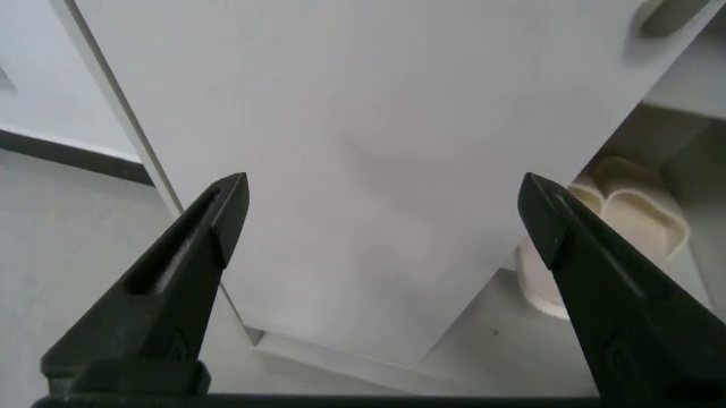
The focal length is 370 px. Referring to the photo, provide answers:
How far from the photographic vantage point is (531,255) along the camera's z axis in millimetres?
375

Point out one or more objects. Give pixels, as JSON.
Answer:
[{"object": "cream slippers", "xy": [618, 221]}]
